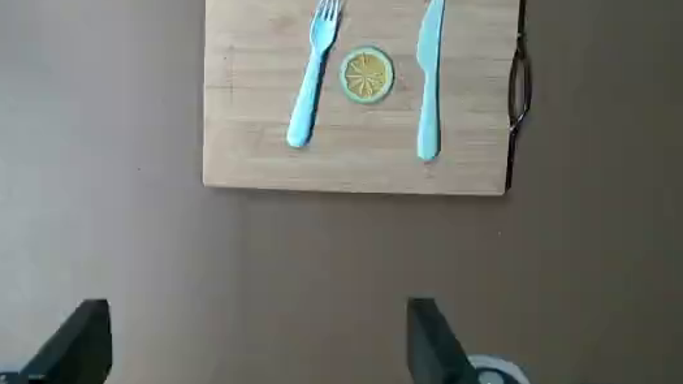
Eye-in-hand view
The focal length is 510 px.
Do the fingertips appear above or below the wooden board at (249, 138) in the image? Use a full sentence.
The fingertips appear below the wooden board at (249, 138) in the image.
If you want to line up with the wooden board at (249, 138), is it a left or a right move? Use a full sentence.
To bring the tool in line with the wooden board, nudge it left.
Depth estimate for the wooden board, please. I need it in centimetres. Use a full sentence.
In camera coordinates, the wooden board has a depth of 55.3 cm.
